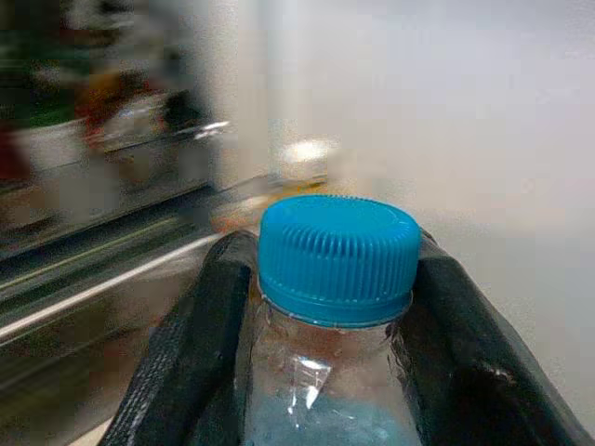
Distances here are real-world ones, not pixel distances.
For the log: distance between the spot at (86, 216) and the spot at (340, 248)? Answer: 21.4 inches
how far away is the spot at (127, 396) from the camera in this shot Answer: 2.2 inches
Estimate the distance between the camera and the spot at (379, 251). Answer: 2.4 inches
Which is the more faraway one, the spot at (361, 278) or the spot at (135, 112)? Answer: the spot at (135, 112)
